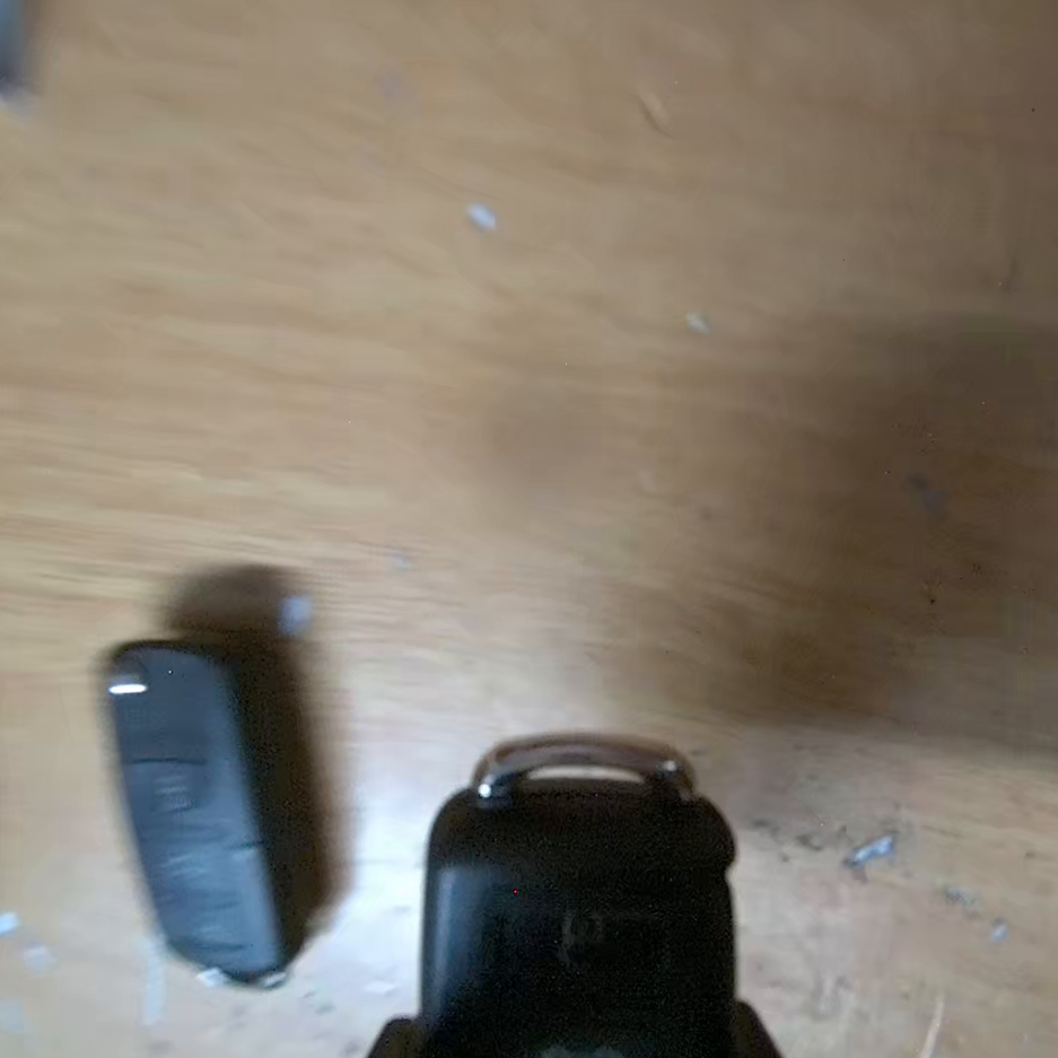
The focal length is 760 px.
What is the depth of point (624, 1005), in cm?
6.8
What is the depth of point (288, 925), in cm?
14.5
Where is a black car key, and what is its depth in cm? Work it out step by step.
Pixel: (638, 1029)
Edge pixels: (420, 1020), (727, 1020)
Span in pixels = 727 - 420 = 307 px
Actual span ~ 2.8 cm
Depth = focal length * actual span / span in pixels = 760 * 2.8 / 307 = 6.9 cm
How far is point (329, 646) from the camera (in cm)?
14.3
